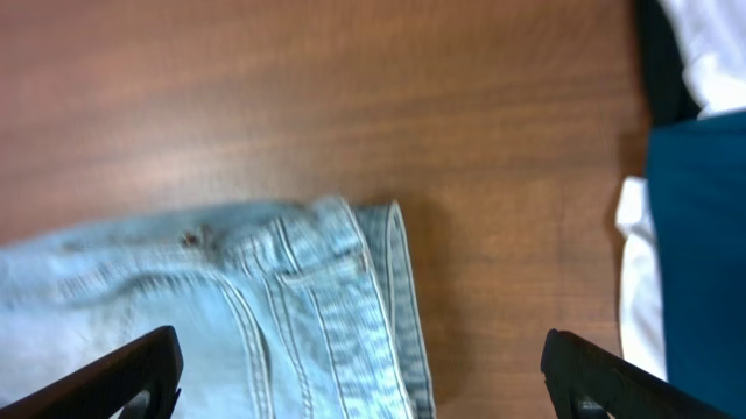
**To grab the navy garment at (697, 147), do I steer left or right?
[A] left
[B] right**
B

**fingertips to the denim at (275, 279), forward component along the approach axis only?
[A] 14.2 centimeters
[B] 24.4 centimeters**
A

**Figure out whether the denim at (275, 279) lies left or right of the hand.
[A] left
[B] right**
A

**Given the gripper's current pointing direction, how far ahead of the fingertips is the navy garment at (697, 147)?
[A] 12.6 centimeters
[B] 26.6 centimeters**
A

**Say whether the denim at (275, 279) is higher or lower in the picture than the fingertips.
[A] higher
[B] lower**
A

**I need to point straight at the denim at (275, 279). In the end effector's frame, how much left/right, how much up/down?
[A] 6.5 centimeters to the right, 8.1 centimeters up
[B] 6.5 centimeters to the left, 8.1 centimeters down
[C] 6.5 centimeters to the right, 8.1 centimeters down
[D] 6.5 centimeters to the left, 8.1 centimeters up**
B

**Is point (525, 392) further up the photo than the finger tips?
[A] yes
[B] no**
B

